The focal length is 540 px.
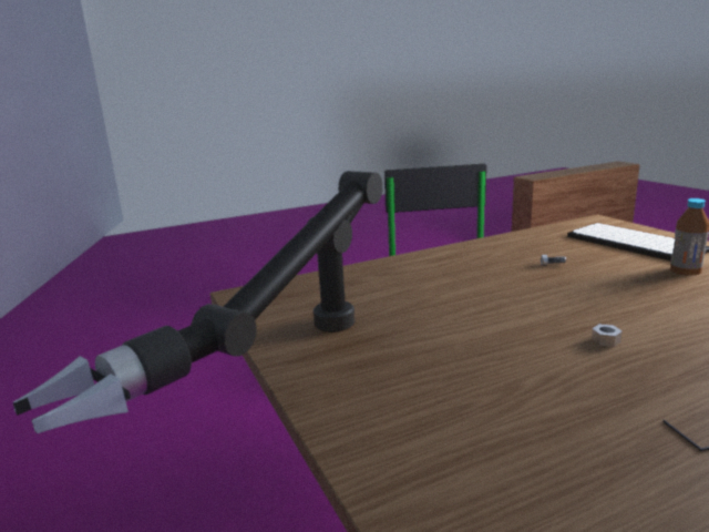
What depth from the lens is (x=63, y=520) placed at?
1638 millimetres

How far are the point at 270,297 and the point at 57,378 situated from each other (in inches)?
11.14

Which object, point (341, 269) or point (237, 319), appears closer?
point (237, 319)

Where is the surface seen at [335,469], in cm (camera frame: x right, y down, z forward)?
(-2.3, 24.0, 64.3)

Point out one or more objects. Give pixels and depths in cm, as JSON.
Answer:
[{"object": "bottle", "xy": [690, 239], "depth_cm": 113.9}, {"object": "keyboard", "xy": [627, 241], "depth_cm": 135.4}, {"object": "nut", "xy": [606, 335], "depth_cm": 88.5}]

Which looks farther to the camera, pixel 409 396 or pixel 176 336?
pixel 409 396

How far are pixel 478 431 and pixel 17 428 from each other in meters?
2.07

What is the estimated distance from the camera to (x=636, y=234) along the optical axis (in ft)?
4.59

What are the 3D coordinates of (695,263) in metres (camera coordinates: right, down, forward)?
(0.720, -0.006, 1.152)

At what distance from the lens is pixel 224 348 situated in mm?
694

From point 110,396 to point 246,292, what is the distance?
23.4 cm

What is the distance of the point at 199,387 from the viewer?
2.32m

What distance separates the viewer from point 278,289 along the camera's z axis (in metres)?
0.79

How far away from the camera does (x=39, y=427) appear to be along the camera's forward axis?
0.54m

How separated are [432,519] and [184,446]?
158.9 centimetres

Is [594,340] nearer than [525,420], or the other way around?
[525,420]

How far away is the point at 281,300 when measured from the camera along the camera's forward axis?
1.14 meters

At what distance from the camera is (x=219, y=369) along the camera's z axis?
96.56 inches
